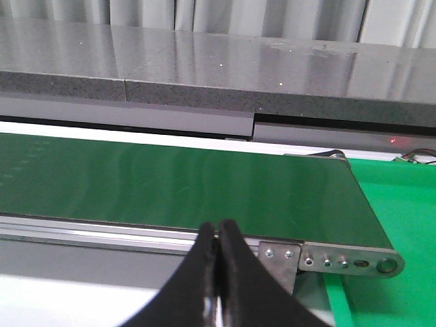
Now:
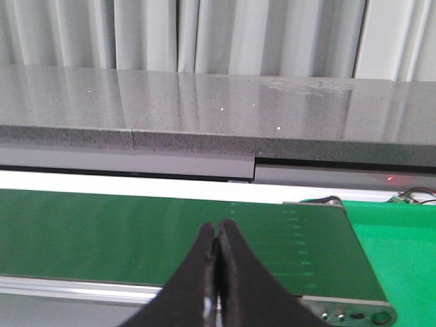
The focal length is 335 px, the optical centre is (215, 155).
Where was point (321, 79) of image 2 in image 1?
[325, 42]
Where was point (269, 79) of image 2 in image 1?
[271, 40]
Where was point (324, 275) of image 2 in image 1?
[327, 223]
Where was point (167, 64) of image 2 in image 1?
[164, 21]
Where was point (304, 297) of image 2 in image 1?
[305, 242]
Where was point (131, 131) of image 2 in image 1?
[123, 80]
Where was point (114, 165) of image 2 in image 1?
[106, 119]
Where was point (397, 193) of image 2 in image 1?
[400, 154]
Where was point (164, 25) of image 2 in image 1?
out of view
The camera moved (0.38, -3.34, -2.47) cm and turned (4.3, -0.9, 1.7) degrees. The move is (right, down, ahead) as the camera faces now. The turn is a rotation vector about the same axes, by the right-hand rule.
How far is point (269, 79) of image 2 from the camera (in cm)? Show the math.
Same point in image 1: (271, 40)
Lens distortion: small
Corrected for the turn = (271, 40) rotated by (-4.3, 0.9, -1.7) degrees = (272, 66)
Shift in y = 66 − 79 = -13 px
Pixels from centre = 66 − 155 = -89 px
Depth = (focal length × move down − pixels from centre × move ahead) / shift = (335 × (-3.34) − (-89) × (-2.47)) / (-13) = (-1118.9 − 219.83) / (-13) = -1338.73 / (-13) = 103.0 cm
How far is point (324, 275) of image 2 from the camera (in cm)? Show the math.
Same point in image 1: (327, 223)
Lens distortion: small
Corrected for the turn = (327, 223) rotated by (-4.3, 0.9, -1.7) degrees = (337, 247)
Shift in y = 247 − 275 = -28 px
Pixels from centre = 247 − 155 = 92 px
Depth = (focal length × move down − pixels from centre × move ahead) / shift = (335 × (-3.34) − 92 × (-2.47)) / (-28) = (-1118.9 − (-227.24)) / (-28) = -891.66 / (-28) = 31.8 cm
